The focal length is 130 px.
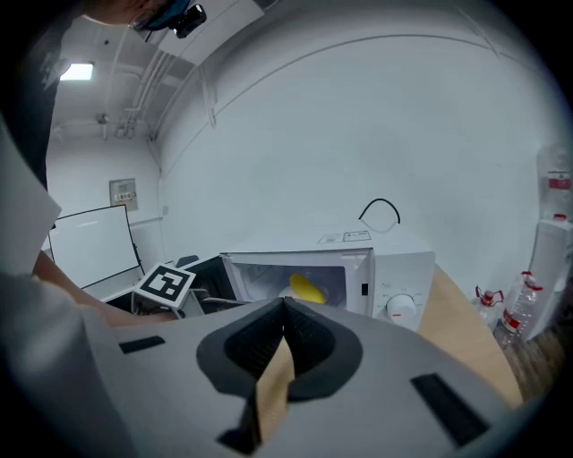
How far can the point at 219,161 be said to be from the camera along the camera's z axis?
950 mm

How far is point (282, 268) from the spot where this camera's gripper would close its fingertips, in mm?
428

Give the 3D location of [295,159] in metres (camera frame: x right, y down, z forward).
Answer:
(0.045, -0.382, 0.696)

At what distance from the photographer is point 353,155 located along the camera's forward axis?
0.565 meters

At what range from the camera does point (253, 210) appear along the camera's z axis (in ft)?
2.941

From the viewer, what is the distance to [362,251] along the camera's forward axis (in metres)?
0.174

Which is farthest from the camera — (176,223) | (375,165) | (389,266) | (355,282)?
(176,223)

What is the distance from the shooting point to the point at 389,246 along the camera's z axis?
156 mm

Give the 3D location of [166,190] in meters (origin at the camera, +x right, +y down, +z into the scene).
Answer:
(-1.771, -0.558, 1.557)

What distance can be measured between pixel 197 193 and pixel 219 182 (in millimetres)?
382

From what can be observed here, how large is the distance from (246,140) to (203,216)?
808 millimetres

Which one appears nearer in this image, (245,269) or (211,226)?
(245,269)

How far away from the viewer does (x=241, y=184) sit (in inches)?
35.35

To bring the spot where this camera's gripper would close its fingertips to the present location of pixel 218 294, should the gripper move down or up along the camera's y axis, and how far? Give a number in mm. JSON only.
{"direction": "down", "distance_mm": 109}

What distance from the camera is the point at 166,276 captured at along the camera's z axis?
132mm

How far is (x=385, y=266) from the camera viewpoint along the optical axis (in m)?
0.139

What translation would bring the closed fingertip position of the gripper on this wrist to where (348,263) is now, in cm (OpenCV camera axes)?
(10.0, -0.1, 8.2)

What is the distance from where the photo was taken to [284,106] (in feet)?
2.106

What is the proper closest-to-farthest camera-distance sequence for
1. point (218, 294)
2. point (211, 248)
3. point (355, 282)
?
point (355, 282)
point (218, 294)
point (211, 248)

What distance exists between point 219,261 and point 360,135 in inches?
30.31

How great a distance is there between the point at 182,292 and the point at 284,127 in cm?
87.1

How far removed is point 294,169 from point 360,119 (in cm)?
43.1

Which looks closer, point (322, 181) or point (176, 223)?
point (322, 181)

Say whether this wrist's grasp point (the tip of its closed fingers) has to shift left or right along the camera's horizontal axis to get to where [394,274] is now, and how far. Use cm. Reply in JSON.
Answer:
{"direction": "right", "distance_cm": 13.9}

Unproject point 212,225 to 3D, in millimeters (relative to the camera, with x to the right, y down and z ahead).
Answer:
(-678, -28, 1147)

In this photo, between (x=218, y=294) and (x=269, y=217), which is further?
(x=269, y=217)

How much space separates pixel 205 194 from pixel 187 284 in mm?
1212
